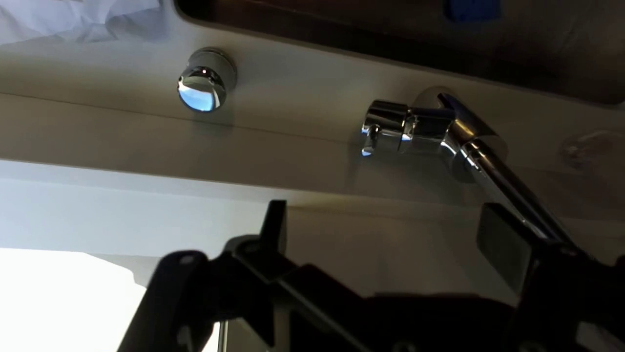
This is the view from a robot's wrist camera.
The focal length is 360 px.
dist the small chrome fitting at pixel (207,80) to the spot at pixel (583,27) = 23 inches.
distance from camera to the small chrome fitting at pixel (207,80) = 12 inches.
measured depth of the spot at pixel (583,82) = 23 inches.
farther of the spot at pixel (583,27) and the spot at pixel (445,173) = The spot at pixel (583,27).
